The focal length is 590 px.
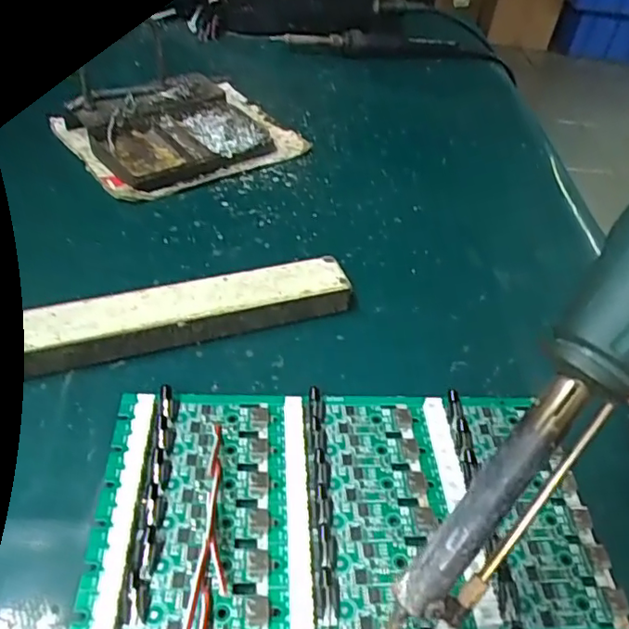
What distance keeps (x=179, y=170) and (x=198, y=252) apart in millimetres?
72

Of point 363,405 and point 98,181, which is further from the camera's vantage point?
point 98,181

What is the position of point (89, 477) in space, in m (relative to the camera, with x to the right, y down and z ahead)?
(-0.088, 0.064, 0.232)

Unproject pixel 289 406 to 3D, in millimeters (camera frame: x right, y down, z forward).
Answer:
(-11, 40, 259)

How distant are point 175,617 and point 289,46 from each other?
507 millimetres

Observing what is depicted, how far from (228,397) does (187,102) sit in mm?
262

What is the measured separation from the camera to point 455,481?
23.9cm

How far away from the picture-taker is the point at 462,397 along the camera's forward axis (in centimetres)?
27.7

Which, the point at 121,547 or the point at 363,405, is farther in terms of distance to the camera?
the point at 363,405

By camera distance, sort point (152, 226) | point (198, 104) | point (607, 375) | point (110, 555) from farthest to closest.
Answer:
point (198, 104) → point (152, 226) → point (110, 555) → point (607, 375)

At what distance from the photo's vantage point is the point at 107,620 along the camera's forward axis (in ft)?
0.62

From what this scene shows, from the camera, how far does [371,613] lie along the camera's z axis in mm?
201

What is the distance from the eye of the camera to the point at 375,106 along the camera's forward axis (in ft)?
1.62

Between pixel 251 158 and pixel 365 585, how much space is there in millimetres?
296

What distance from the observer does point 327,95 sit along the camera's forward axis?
1.631 ft

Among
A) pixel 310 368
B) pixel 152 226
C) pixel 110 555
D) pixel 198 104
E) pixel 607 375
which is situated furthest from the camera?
pixel 198 104

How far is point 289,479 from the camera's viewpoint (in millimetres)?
235

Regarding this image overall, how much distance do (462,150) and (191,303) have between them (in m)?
0.28

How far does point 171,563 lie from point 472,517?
4.20 inches

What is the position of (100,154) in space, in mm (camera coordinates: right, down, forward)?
(-140, -105, 387)

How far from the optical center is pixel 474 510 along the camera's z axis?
0.562ft

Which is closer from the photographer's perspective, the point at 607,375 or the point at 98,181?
the point at 607,375

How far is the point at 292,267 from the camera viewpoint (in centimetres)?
31.2
